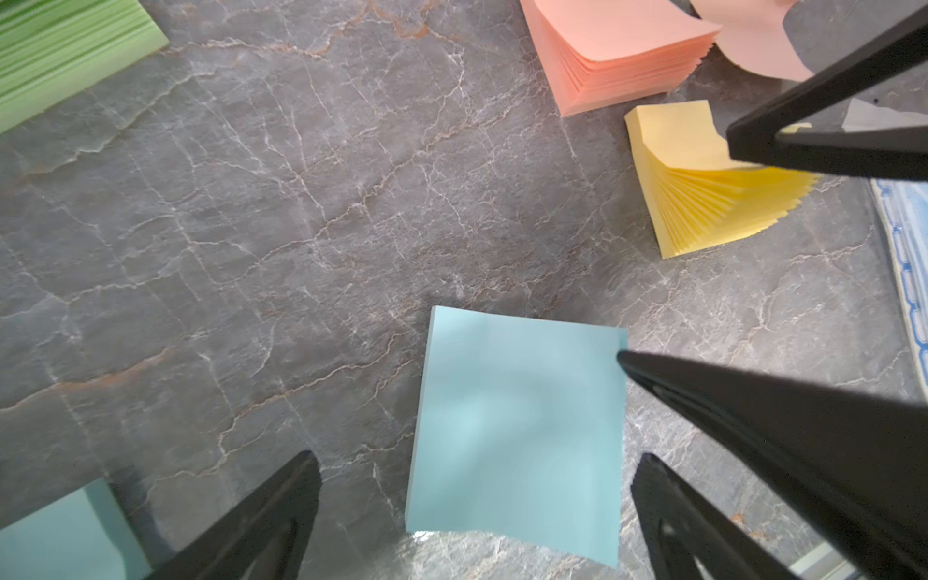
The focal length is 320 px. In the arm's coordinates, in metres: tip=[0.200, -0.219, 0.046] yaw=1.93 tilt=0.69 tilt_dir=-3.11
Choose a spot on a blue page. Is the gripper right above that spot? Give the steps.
Blue page: pixel (517, 456)
Spot straight below the gripper: (451, 443)
Gap right in the image ~ 0.025 m
Gap up in the image ~ -0.005 m
Image right, in the arm's axes = (cos(yaw), sin(yaw)) = (cos(1.93), sin(1.93)) = (-0.352, 0.936)
Image up, in the arm's axes = (-sin(yaw), cos(yaw)) = (-0.936, -0.352)
Move = gap right * image right + gap up * image up = 0.025 * (-0.352, 0.936) + (-0.005) * (-0.936, -0.352) = (-0.004, 0.025) m
Goal = tip + move = (0.200, -0.219) + (-0.004, 0.025) = (0.196, -0.194) m
Length of the move = sqrt((-0.004)**2 + 0.025**2) = 0.025 m
Lined up (within 0.02 m)? 0.025 >= 0.02, so no
